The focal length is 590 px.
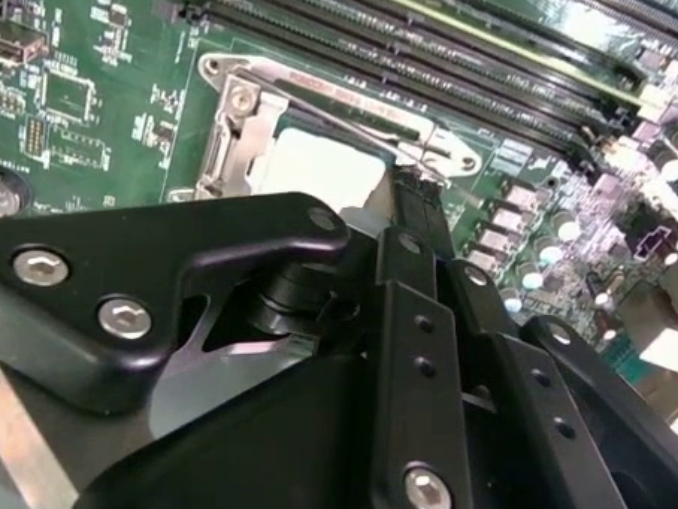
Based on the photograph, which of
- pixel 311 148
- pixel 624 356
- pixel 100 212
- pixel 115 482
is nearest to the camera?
pixel 115 482

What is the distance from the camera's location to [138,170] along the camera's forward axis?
8.69 inches

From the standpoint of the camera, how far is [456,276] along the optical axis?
12.5 centimetres

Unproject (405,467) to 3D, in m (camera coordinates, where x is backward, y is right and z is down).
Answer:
(-0.067, 0.008, 0.024)

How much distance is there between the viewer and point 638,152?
0.204 meters

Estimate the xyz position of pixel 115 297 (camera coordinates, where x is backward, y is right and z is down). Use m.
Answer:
(-0.077, -0.029, 0.006)

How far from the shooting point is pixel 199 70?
0.195 m

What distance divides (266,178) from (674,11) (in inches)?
5.55

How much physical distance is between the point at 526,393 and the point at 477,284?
0.136 feet

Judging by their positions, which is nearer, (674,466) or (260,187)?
(674,466)

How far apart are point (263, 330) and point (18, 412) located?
1.85 inches

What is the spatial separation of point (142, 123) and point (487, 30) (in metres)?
0.121

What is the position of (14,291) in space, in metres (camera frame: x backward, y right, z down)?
(-0.070, -0.038, 0.004)

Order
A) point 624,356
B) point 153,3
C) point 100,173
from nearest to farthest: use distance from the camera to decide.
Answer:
point 153,3
point 100,173
point 624,356

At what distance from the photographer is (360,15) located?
0.179m

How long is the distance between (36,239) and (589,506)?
78 millimetres

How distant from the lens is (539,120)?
0.196m

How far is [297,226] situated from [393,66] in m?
0.100

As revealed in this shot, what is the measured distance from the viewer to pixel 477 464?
83 mm

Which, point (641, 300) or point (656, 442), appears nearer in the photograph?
point (656, 442)

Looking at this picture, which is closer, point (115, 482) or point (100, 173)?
point (115, 482)

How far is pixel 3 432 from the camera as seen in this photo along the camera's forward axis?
0.246ft

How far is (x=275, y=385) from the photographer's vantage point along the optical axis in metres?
0.081
